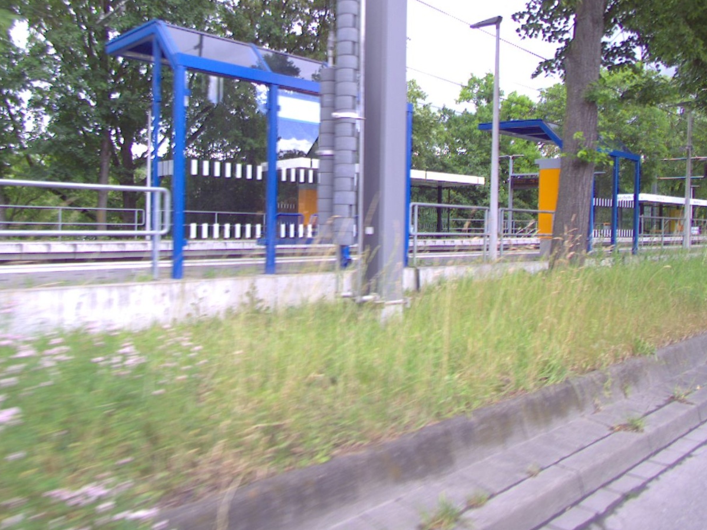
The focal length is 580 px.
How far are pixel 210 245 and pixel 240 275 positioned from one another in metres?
10.3

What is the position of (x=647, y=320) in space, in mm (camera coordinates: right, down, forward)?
(2797, 496, 5878)

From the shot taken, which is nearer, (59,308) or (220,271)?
(59,308)

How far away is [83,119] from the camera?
52.5ft

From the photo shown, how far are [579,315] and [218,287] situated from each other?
353cm

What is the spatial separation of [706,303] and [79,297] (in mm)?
6822

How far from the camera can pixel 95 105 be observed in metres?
16.2

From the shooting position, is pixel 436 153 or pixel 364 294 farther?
pixel 436 153

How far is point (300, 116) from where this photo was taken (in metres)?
7.03

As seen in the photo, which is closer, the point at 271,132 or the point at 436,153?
the point at 271,132

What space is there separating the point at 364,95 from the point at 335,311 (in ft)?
7.31

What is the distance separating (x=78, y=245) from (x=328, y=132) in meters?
10.2

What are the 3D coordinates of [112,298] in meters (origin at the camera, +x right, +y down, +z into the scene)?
(-2.23, 0.30, 5.28)

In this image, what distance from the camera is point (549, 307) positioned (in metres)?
5.38

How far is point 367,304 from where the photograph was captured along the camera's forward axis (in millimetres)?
5983

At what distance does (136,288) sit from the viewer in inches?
215

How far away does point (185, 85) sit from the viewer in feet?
19.2

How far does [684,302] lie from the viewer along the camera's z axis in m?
7.21

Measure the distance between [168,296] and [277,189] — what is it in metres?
1.83

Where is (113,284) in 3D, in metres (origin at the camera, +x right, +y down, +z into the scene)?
(-2.22, 0.18, 5.27)

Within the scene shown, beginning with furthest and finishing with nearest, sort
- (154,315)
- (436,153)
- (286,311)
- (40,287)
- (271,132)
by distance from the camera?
(436,153)
(271,132)
(286,311)
(154,315)
(40,287)

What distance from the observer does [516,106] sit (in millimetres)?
40225

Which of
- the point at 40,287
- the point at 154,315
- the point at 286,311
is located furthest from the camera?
the point at 286,311
